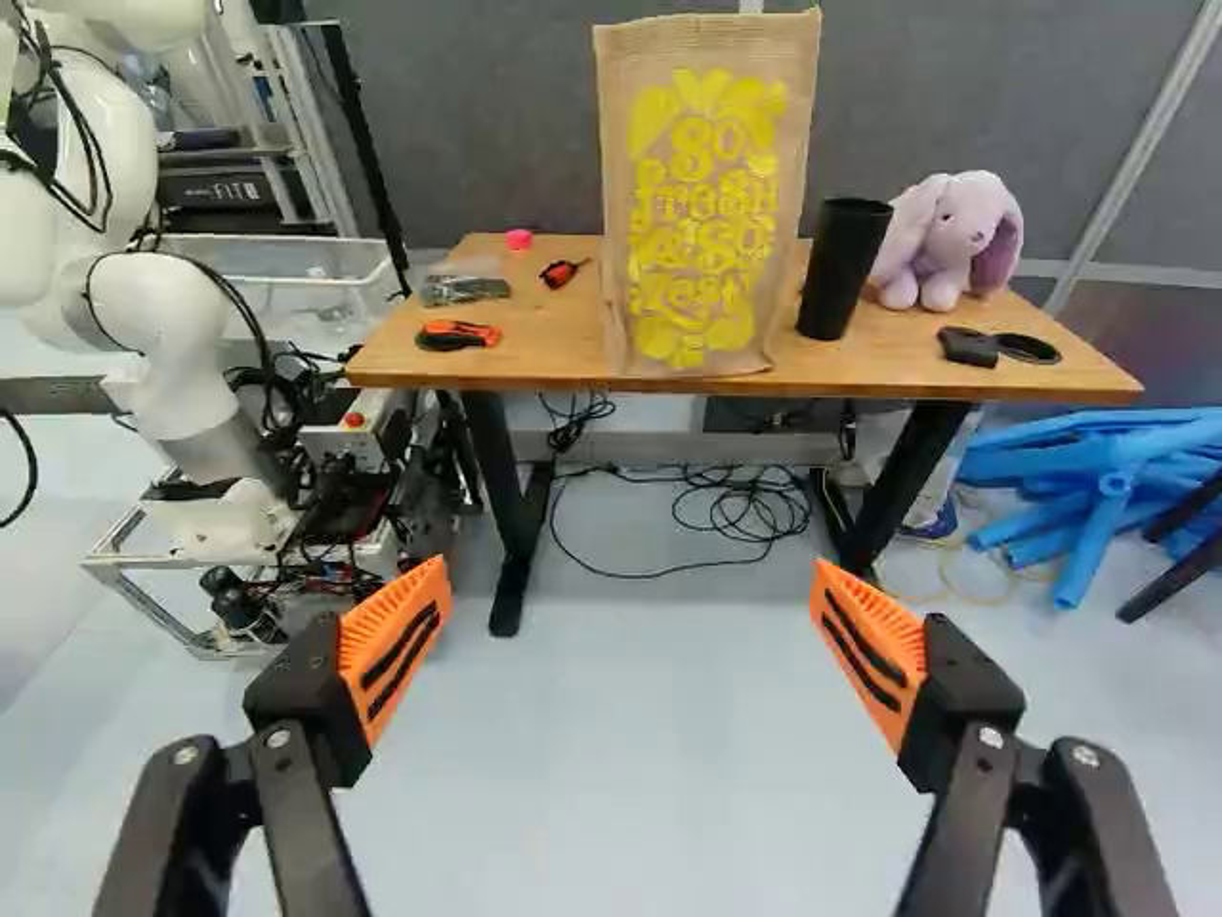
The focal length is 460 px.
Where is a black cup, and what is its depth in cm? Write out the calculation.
Position in the image: (850, 228)
Edge pixels: (810, 256), (865, 277)
Apparent size = √((865 − 810)² + (277 − 256)²) = 59 px
Physical size ≈ 7.7 cm
Depth = focal length × physical size / apparent size = 460 × 7.7 / 59 = 60.0 cm
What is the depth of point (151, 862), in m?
0.081
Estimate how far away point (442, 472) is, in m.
1.014
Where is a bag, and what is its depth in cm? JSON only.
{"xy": [707, 96], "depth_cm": 42.0}
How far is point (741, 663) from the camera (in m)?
1.019
